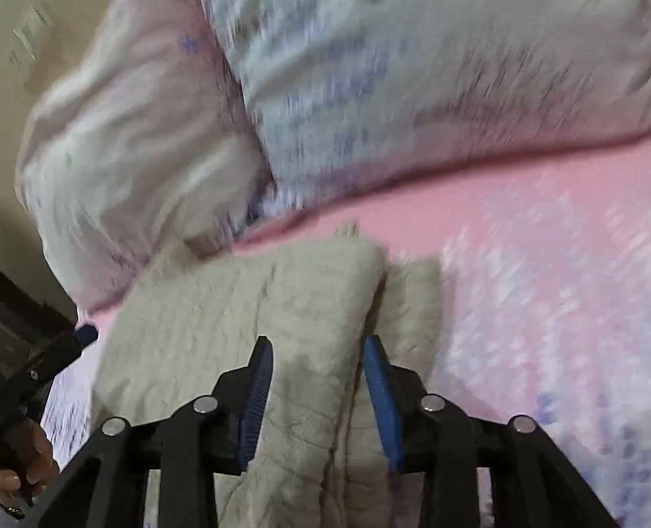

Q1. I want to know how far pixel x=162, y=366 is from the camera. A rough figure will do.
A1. Roughly 8 inches from the viewpoint.

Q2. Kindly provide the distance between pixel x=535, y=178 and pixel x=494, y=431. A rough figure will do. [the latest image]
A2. About 7 inches.

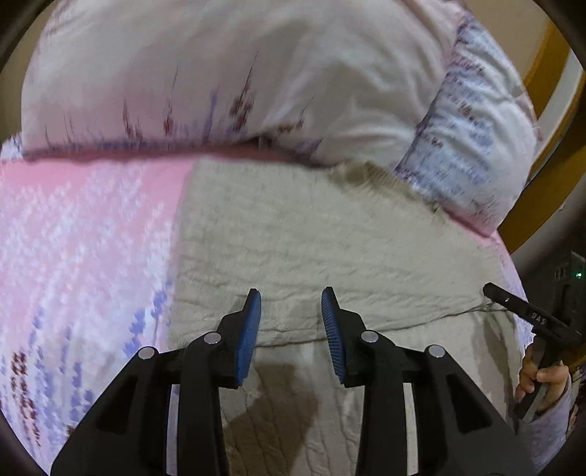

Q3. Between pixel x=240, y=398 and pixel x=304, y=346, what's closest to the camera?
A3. That's pixel x=240, y=398.

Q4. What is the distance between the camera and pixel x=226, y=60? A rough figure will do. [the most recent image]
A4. Looks like 5 inches.

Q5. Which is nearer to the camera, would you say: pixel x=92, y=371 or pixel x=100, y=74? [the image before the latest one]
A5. It looks like pixel x=100, y=74 is nearer.

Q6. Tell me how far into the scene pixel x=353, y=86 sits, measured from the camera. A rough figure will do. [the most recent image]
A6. The camera is 6 inches from pixel x=353, y=86.

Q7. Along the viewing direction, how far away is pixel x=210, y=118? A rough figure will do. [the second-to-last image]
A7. The depth is 10 inches.

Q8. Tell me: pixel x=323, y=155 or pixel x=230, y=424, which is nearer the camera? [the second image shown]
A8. Pixel x=230, y=424 is closer to the camera.

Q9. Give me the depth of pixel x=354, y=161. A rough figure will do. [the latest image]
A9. 9 inches, roughly.

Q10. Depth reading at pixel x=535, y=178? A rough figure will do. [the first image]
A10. Maybe 7 inches.

